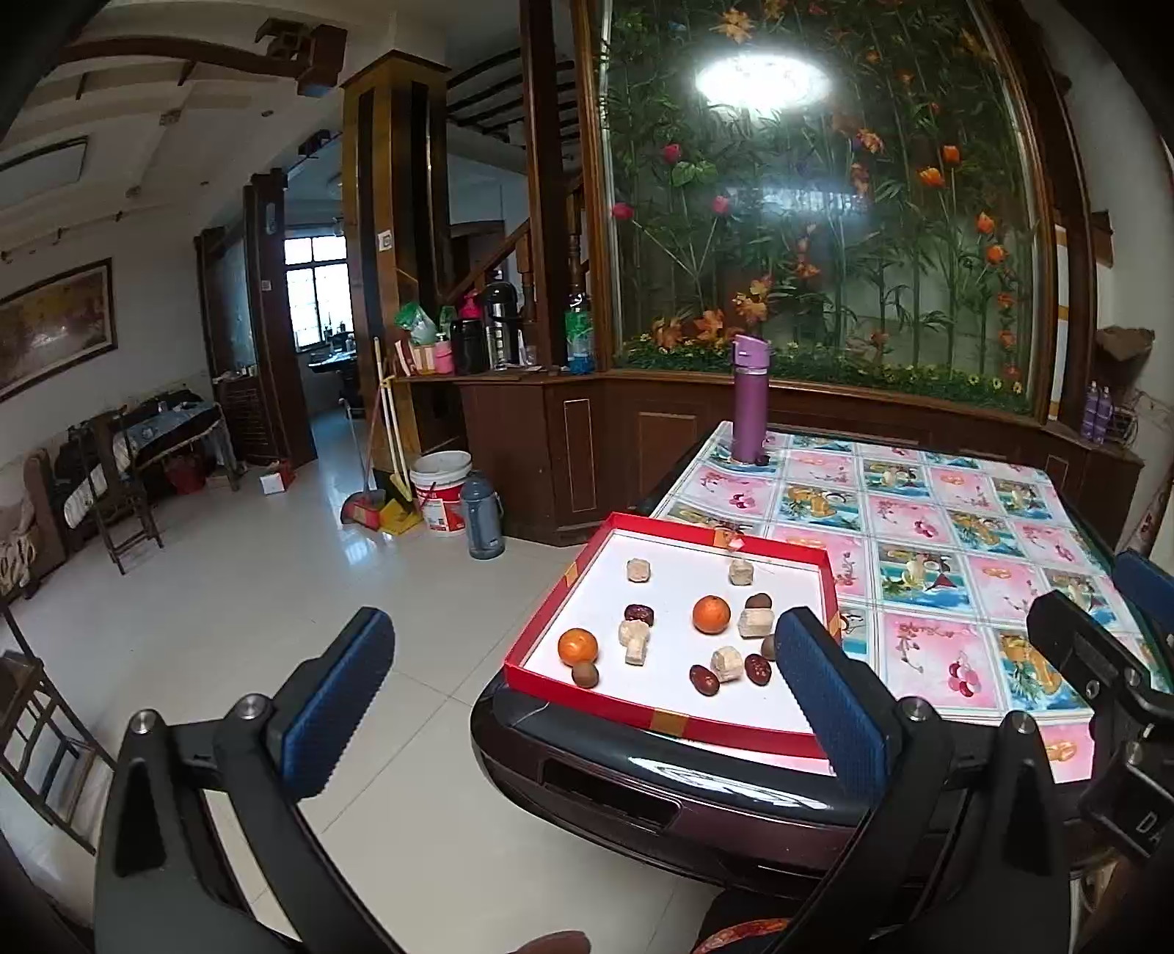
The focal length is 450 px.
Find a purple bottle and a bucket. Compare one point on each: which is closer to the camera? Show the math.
Purple bottle: at (752, 352), depth ≈ 68.3 cm
Bucket: at (438, 475), depth ≈ 195.3 cm
Compare the depths: 68.3 < 195.3
Closer: purple bottle
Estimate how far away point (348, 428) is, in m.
3.89
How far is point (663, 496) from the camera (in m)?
0.67
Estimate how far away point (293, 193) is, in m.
3.21
